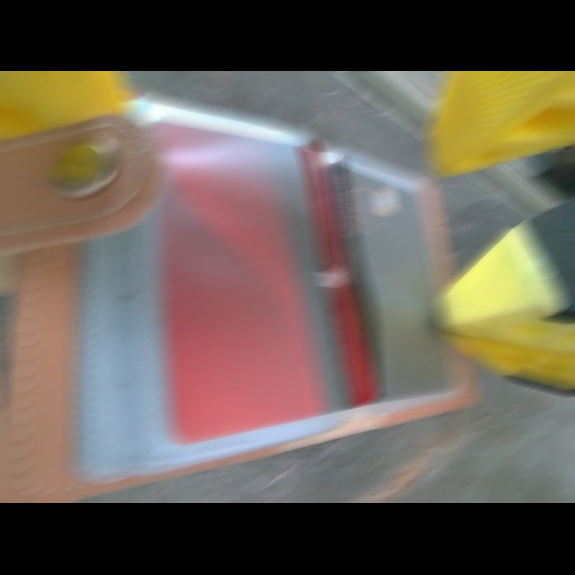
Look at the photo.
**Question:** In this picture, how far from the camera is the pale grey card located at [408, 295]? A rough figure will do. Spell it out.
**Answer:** One hundred thirty-two millimetres

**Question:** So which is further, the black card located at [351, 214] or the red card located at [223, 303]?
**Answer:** The black card

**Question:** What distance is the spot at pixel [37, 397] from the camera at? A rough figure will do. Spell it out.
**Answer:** Seventy millimetres

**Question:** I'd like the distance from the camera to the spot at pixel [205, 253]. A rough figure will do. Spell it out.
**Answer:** Eighty-eight millimetres

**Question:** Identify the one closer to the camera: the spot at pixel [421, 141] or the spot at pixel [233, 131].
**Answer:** The spot at pixel [233, 131]

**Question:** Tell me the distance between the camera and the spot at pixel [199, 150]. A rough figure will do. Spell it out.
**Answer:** Ninety-eight millimetres

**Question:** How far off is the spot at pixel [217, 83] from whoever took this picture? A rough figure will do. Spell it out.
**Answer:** One hundred twenty-six millimetres

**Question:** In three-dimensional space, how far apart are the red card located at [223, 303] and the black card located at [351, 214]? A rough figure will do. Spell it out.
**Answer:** Sixty-three millimetres

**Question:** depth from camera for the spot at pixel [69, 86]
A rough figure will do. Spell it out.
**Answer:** Sixty-seven millimetres

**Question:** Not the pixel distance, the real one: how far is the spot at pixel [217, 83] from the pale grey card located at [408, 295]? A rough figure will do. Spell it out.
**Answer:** One hundred five millimetres

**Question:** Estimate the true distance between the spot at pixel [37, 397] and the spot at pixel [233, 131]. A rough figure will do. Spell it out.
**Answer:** Eighty-five millimetres

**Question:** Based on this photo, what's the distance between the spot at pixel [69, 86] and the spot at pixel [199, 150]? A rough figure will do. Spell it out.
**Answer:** Thirty-six millimetres

